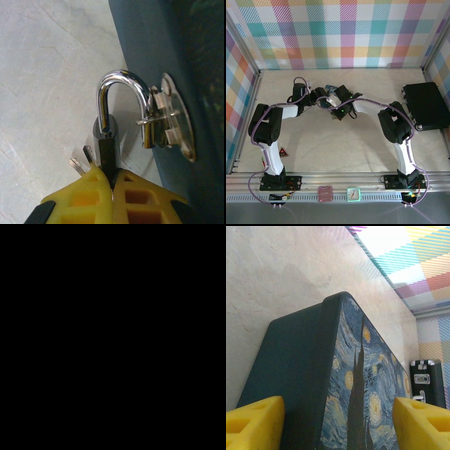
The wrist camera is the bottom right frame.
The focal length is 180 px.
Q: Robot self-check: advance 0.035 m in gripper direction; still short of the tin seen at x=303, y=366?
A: No.
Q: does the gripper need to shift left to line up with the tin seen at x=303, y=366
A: Yes.
